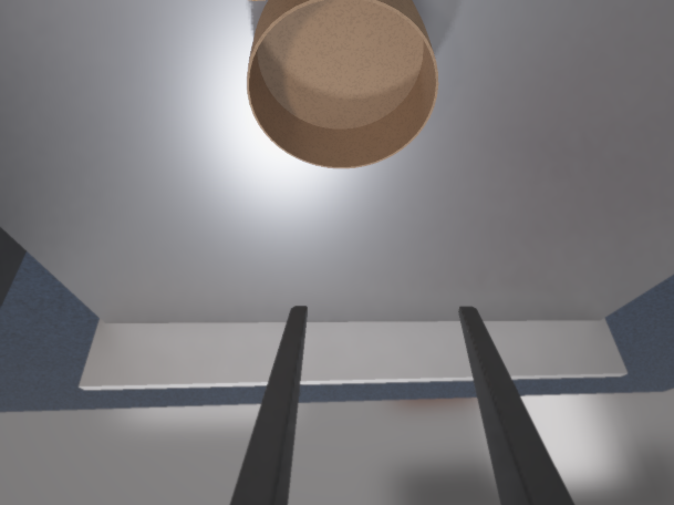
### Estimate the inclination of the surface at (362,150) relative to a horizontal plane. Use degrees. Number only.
89

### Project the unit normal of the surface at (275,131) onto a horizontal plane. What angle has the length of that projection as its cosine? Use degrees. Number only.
1

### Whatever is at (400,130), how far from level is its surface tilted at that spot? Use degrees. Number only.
88

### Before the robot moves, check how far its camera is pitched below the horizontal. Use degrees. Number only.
33

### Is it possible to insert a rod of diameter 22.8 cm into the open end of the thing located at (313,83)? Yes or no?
No

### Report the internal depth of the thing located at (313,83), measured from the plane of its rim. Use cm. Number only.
4.6

